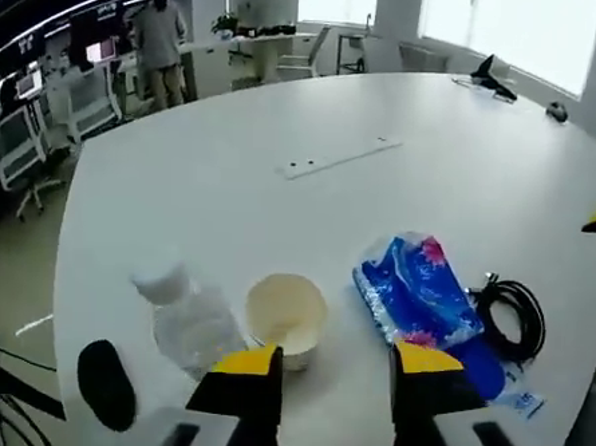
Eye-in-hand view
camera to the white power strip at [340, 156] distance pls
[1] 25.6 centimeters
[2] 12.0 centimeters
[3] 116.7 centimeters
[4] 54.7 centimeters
4

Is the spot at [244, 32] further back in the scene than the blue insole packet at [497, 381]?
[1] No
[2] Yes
2

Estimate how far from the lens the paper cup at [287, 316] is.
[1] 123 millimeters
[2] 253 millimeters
2

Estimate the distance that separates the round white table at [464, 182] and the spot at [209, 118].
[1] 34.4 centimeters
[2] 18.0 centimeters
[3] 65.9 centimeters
3

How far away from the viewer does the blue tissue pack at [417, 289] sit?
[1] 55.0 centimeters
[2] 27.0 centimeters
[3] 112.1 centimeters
2

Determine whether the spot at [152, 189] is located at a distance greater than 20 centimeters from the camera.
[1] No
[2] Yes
2

